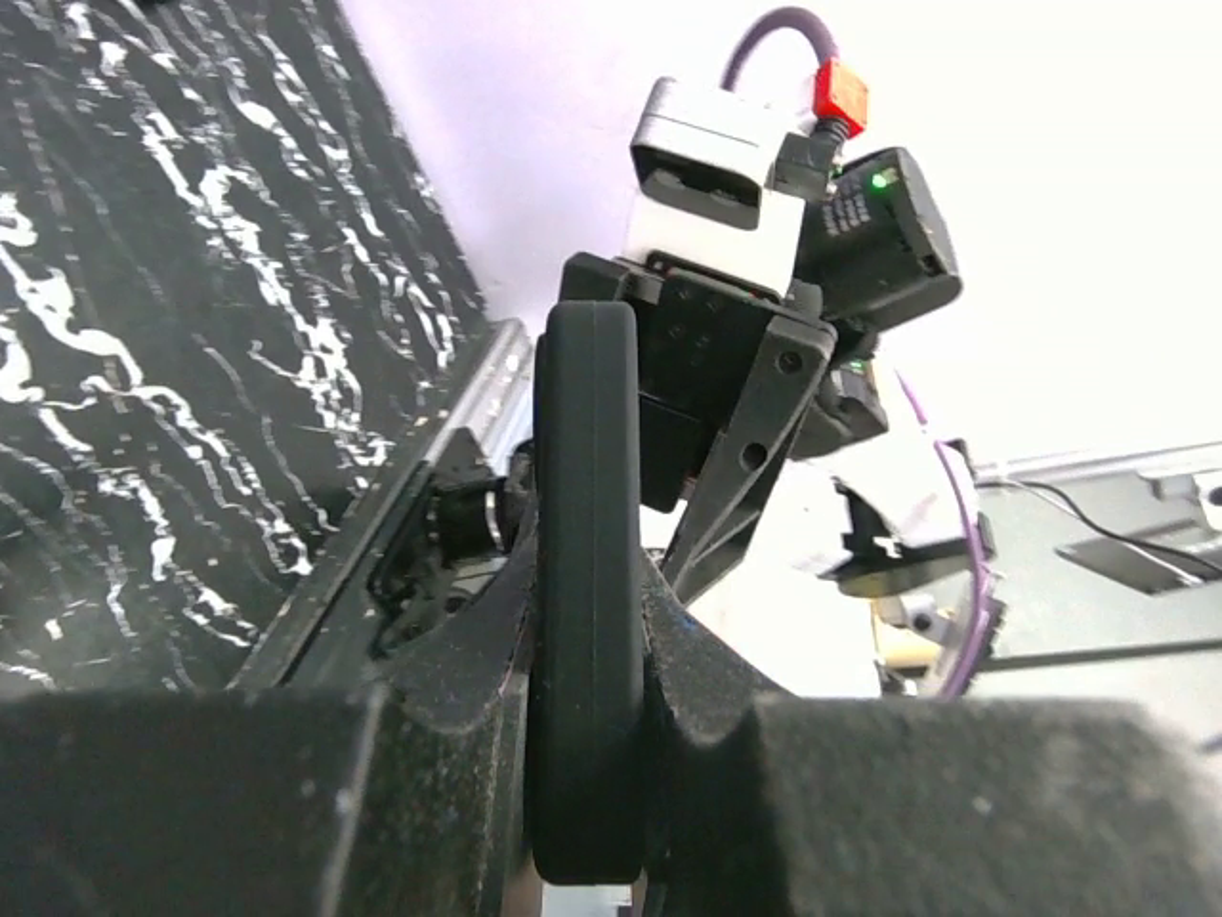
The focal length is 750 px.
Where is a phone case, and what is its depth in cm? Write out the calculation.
Pixel: (583, 537)
Edge pixels: (535, 592), (638, 592)
Size in the image = 638 − 535 = 103 px
Actual size ≈ 1.2 cm
Depth = focal length × actual size ÷ size in the image = 750 × 1.2 ÷ 103 = 8.7 cm
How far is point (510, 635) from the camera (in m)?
0.093
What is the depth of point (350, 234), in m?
0.564
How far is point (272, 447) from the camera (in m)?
0.450
